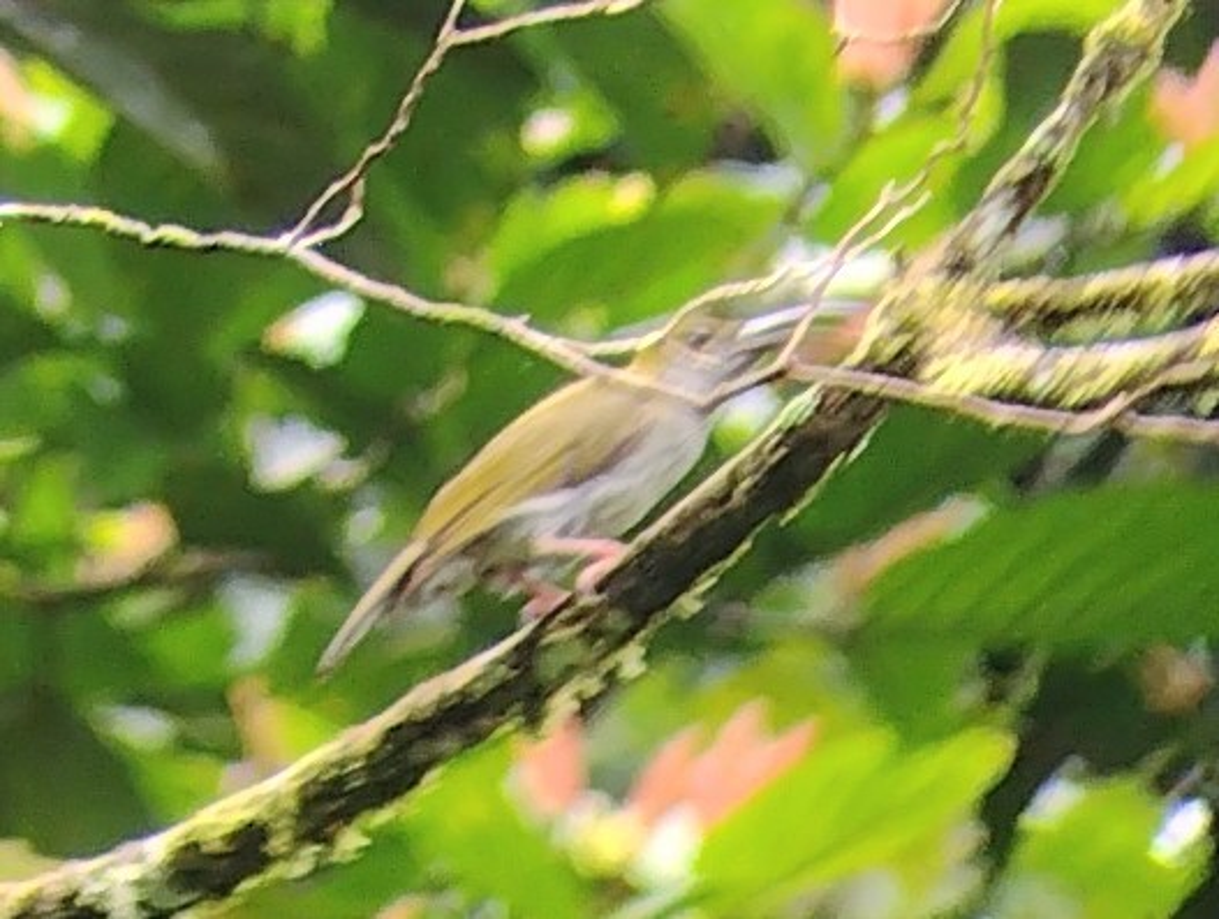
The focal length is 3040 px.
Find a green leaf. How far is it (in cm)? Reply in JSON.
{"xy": [845, 813], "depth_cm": 72.5}
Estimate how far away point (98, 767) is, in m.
0.782
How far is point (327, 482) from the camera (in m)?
0.838
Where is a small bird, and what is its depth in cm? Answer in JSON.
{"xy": [567, 478], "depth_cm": 72.5}
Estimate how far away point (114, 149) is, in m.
0.769
